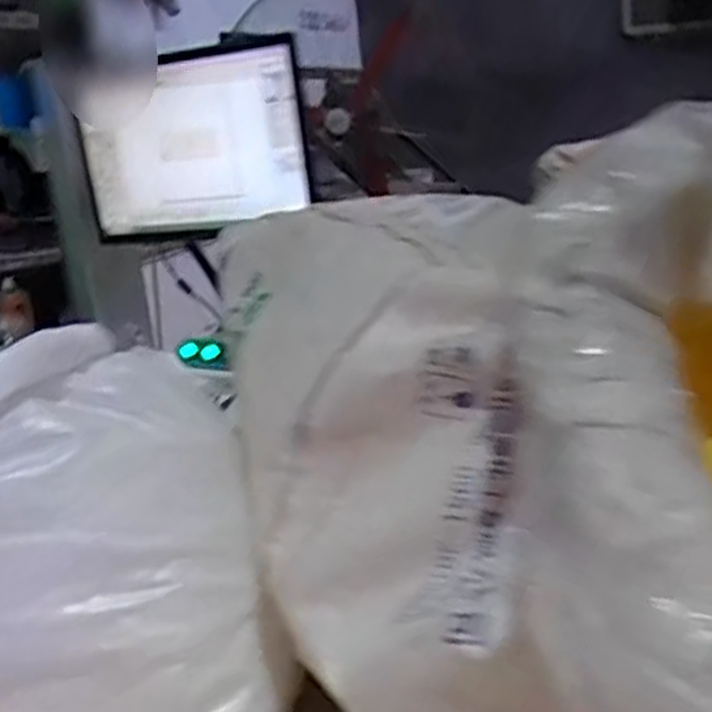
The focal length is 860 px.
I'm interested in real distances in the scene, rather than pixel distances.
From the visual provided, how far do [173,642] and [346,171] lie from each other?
7.861 ft

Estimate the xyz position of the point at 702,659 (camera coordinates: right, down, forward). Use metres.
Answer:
(0.153, 0.134, 0.380)

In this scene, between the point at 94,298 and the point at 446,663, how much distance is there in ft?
4.16

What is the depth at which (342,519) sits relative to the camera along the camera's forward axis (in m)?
0.66

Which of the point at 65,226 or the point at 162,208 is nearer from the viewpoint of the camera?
the point at 162,208

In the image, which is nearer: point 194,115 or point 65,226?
point 194,115

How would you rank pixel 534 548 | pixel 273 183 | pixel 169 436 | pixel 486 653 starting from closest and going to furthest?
pixel 534 548 < pixel 486 653 < pixel 169 436 < pixel 273 183

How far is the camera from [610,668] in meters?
0.40

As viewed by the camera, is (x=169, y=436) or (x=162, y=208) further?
(x=162, y=208)

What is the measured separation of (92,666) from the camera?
26.20 inches

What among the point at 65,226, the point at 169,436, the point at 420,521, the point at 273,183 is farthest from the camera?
the point at 65,226

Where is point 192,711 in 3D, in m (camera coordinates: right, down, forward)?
(-0.126, 0.275, 0.666)

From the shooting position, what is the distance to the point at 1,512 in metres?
0.67

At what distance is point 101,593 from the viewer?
2.211 ft

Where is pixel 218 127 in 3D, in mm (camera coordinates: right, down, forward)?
(-216, -360, 1349)

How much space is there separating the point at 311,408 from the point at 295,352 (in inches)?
3.66

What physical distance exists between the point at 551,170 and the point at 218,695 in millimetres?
1012

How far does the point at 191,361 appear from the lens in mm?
1534

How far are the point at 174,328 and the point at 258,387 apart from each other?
0.93 meters

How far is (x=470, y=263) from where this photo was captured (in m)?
0.79

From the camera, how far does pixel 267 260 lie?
3.117 feet

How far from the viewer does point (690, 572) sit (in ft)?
1.34

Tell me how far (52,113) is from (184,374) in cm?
54.6
